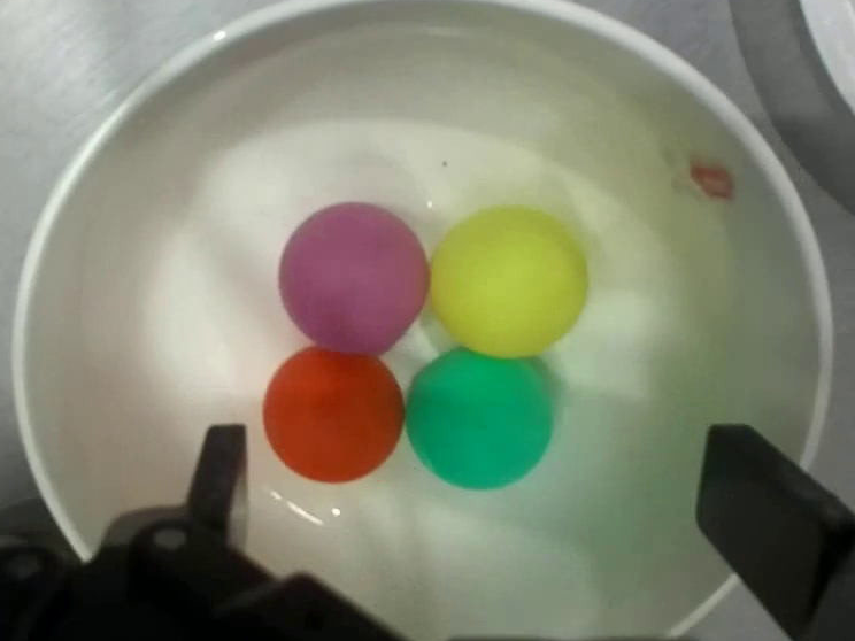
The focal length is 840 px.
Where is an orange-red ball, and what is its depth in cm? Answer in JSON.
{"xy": [333, 414], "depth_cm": 23.1}
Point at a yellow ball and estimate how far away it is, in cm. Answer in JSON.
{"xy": [508, 283], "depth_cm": 20.9}
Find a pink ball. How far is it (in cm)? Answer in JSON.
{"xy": [353, 279], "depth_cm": 21.3}
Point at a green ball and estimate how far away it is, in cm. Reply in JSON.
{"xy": [478, 421], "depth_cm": 22.3}
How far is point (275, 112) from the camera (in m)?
0.207
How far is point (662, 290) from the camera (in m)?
0.217
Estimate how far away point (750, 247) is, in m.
0.180
